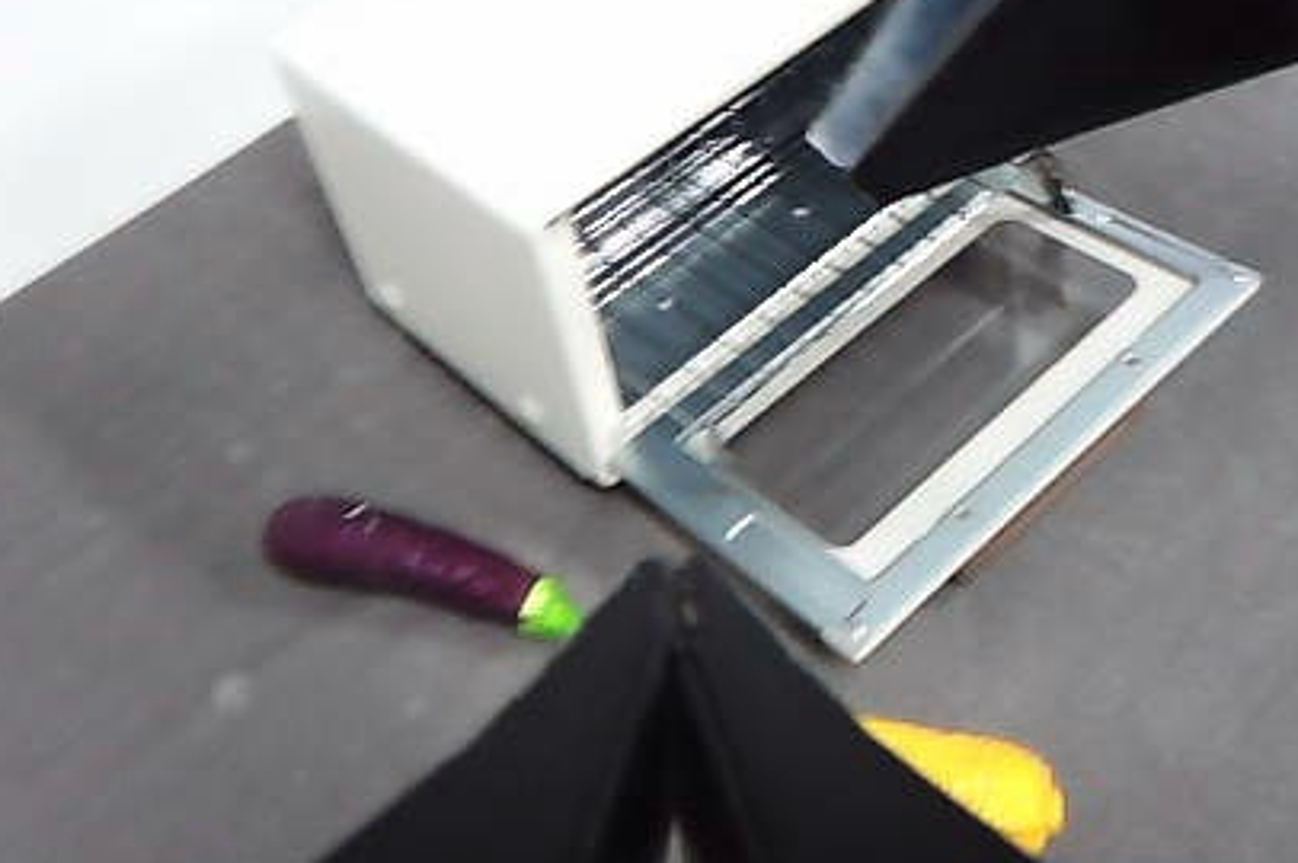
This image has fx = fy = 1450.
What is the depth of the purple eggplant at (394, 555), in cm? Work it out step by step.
True size: about 15.0 cm
Opposite edges: (269, 524), (567, 599)
Size in pixels = sqrt((567 - 269)^2 + (599 - 524)^2) = 307 px
Depth = focal length * true size / size in pixels = 1450 * 15.0 / 307 = 70.8 cm
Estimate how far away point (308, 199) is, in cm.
91.1
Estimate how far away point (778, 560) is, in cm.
62.4
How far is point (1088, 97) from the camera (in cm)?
28.2
